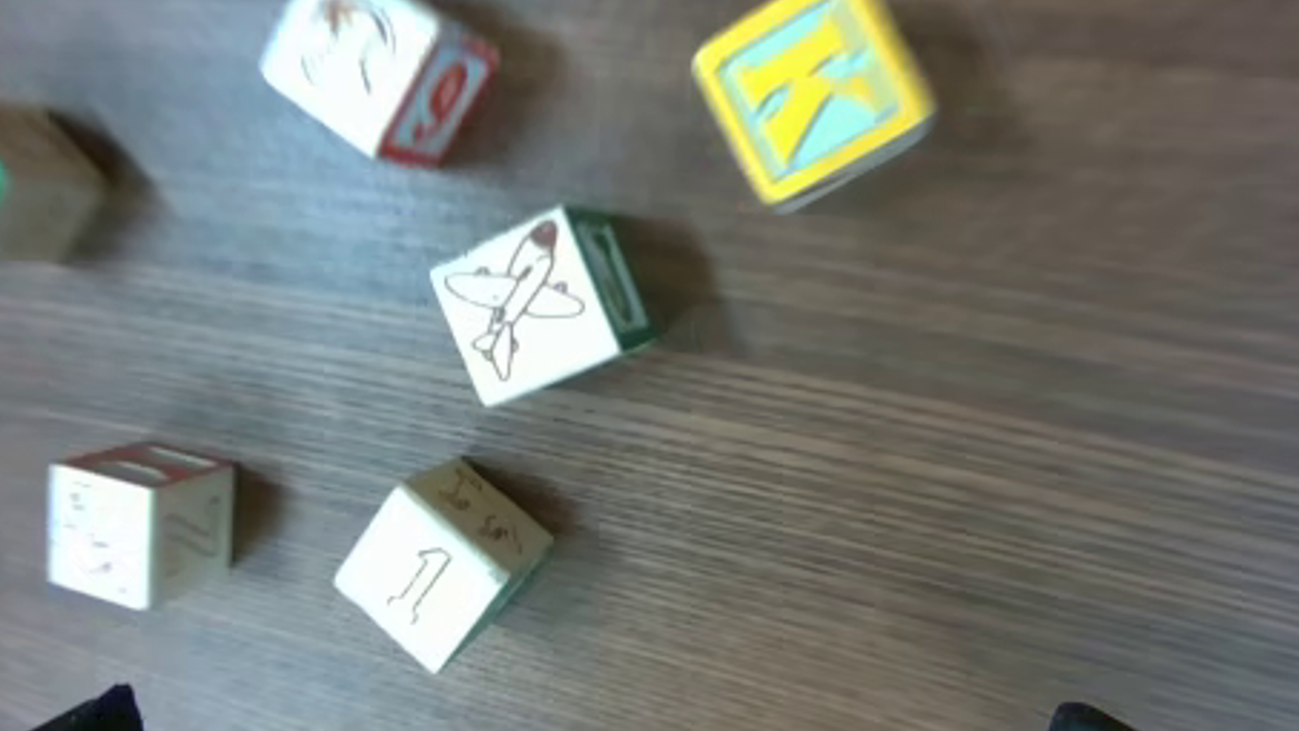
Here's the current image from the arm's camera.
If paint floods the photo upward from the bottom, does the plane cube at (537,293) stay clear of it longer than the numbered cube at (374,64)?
no
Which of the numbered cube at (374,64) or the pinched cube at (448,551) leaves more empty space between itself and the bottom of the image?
the numbered cube
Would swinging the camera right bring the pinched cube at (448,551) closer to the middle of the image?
no
